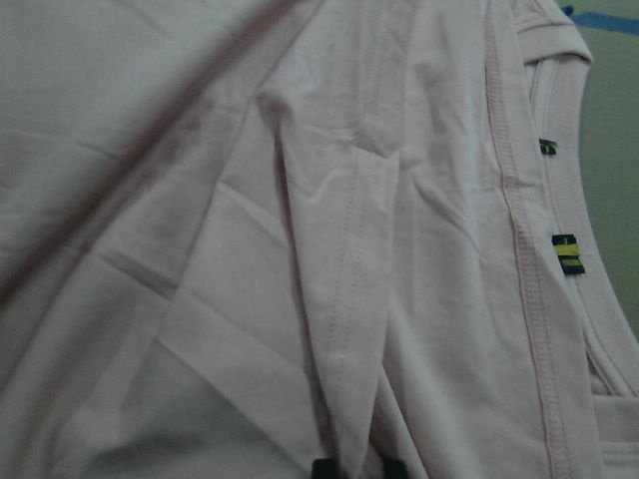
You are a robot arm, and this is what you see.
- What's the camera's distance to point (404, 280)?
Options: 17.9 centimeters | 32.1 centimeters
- 17.9 centimeters
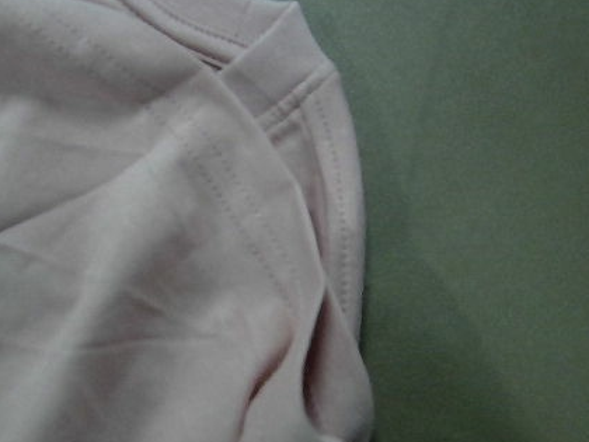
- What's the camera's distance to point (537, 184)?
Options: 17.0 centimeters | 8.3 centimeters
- 17.0 centimeters
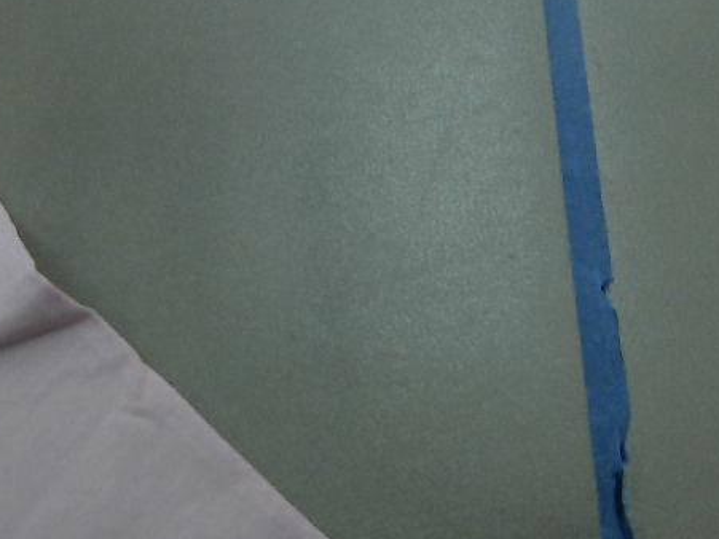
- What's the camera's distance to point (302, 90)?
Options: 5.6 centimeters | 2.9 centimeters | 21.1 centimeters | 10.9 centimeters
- 21.1 centimeters
